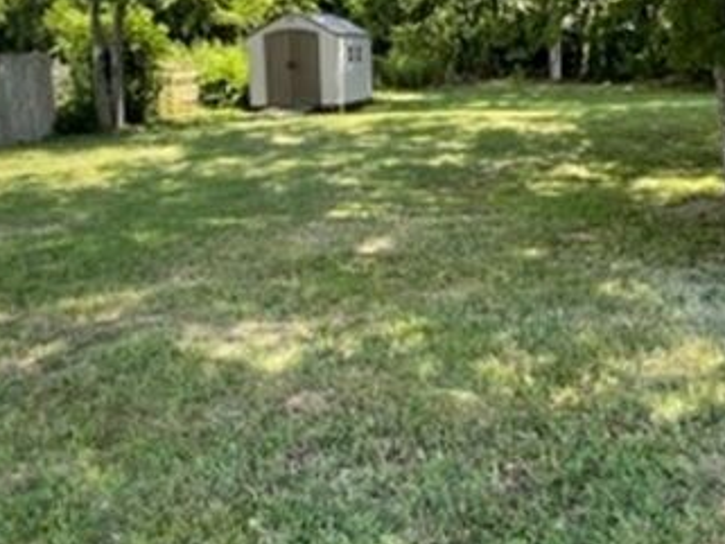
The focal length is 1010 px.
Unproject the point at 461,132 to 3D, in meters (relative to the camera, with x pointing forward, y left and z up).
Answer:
(13.64, -1.35, 1.90)

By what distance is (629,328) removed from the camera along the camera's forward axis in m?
4.48

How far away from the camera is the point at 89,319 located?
509cm

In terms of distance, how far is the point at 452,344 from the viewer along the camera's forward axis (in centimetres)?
438

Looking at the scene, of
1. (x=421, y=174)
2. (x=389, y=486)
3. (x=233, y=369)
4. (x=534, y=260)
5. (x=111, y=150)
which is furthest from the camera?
(x=111, y=150)

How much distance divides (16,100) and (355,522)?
43.6ft

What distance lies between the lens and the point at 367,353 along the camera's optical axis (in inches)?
171

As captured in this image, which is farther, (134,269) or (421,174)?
(421,174)

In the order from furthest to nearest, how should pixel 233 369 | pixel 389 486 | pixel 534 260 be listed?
pixel 534 260 → pixel 233 369 → pixel 389 486

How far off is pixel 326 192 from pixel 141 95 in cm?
947

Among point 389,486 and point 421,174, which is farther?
point 421,174

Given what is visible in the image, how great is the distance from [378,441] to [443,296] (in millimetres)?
1800

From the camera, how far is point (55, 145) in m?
14.0

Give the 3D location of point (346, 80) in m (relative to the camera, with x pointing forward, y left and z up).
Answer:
(19.36, 0.31, 3.71)

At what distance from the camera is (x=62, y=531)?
2.96m

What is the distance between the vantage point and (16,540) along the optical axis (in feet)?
9.61

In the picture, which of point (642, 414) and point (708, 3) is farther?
point (708, 3)

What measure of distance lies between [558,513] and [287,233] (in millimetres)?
4346

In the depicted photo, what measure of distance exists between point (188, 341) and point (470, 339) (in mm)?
1280

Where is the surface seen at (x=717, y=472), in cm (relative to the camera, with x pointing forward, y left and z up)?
(309, -106, -60)

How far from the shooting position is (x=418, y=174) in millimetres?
9685

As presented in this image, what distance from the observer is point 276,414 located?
3.74m

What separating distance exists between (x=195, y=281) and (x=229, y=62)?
1535 centimetres
